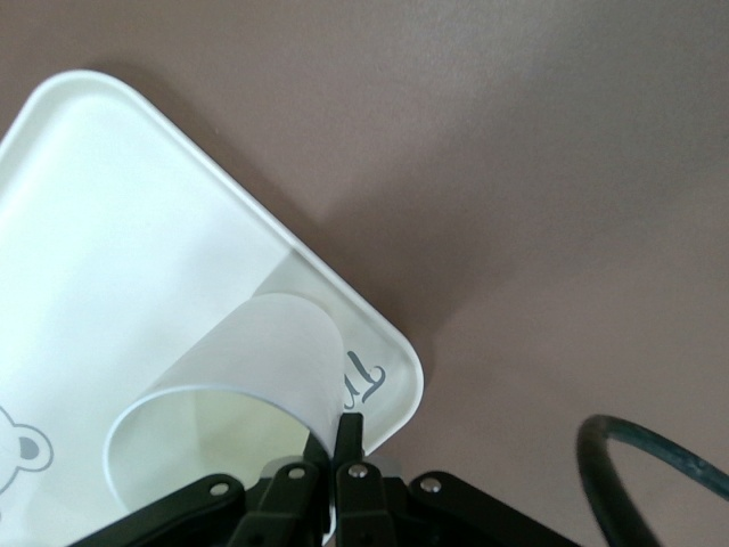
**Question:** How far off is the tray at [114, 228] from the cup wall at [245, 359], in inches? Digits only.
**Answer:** 4.6

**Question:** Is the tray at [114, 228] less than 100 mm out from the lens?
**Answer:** no

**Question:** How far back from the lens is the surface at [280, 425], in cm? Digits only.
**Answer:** 19.1

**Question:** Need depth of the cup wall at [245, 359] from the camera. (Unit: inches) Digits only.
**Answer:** 5.4

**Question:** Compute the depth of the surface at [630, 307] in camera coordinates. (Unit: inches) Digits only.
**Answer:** 8.1

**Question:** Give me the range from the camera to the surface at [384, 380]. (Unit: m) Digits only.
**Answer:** 0.218

